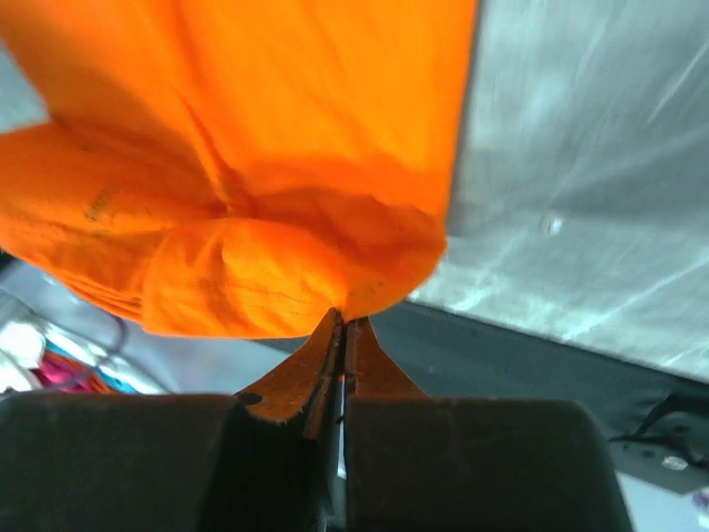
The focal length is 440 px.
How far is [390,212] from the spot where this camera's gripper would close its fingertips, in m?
0.045

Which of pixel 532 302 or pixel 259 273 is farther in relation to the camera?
pixel 532 302

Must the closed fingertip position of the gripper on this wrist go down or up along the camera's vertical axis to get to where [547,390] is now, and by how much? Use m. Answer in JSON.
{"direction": "down", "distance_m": 0.053}

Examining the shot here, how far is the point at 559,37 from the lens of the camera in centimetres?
11.1

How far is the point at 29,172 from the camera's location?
0.187 meters

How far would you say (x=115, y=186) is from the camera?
193mm

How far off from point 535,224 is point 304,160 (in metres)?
0.091

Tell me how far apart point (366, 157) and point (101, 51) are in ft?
0.385

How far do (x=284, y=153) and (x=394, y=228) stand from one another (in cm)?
5.2

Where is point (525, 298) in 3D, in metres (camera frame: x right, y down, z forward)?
(0.072, 0.015, 0.194)

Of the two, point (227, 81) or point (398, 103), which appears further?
point (227, 81)

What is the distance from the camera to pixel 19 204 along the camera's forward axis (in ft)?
0.599

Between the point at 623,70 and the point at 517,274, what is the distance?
0.091m

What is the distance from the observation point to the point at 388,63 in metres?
0.128

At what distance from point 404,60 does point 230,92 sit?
70 mm

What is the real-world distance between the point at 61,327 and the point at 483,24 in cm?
78.0

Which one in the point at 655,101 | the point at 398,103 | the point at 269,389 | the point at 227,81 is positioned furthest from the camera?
the point at 227,81

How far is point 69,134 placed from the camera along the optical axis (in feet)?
0.687

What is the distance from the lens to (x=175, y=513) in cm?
2.8

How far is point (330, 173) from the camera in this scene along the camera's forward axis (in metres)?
0.167

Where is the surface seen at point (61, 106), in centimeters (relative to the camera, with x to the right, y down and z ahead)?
(-14.5, -7.5, 20.6)

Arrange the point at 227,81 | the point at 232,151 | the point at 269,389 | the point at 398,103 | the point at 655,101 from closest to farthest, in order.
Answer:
the point at 269,389 → the point at 655,101 → the point at 398,103 → the point at 227,81 → the point at 232,151

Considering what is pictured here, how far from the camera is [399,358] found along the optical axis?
0.944ft

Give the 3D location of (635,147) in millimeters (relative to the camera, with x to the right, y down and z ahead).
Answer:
(78, -33, 124)

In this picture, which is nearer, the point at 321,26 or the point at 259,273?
the point at 321,26

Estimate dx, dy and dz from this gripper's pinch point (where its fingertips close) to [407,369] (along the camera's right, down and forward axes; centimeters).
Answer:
(3.5, 5.3, 14.5)

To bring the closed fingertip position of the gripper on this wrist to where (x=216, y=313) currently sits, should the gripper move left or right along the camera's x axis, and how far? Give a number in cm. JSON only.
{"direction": "left", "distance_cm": 5.3}
